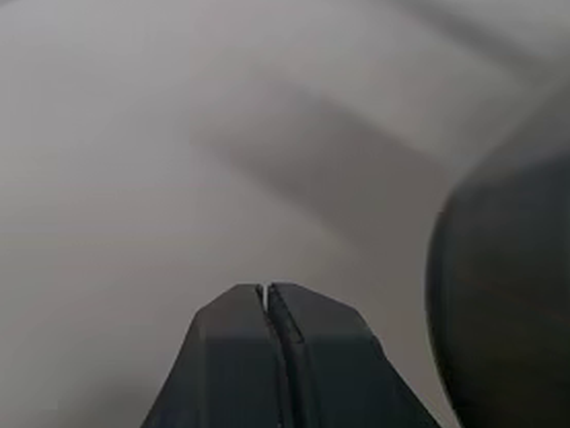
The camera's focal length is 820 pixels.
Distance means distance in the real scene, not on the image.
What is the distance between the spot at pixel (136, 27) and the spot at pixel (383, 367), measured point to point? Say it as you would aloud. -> Fourteen centimetres
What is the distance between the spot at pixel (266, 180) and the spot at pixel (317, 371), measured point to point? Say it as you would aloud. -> Nine centimetres
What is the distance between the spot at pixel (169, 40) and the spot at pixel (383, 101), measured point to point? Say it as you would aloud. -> Five centimetres
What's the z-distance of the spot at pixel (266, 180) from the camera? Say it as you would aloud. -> Sixteen centimetres
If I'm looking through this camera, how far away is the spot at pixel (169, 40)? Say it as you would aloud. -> Nineteen centimetres
